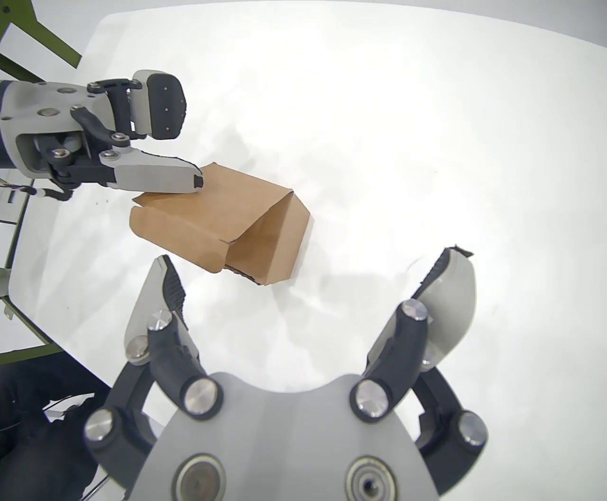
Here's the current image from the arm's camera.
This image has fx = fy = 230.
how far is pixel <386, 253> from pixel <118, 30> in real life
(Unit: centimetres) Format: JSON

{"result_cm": 59.2}

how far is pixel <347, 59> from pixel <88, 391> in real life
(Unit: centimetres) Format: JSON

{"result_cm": 104.5}

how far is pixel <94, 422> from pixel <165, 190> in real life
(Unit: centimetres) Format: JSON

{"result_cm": 12.3}

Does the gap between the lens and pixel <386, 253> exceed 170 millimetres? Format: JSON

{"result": true}

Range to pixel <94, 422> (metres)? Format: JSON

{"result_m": 0.063}

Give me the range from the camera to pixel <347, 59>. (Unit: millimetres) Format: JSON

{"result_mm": 259}

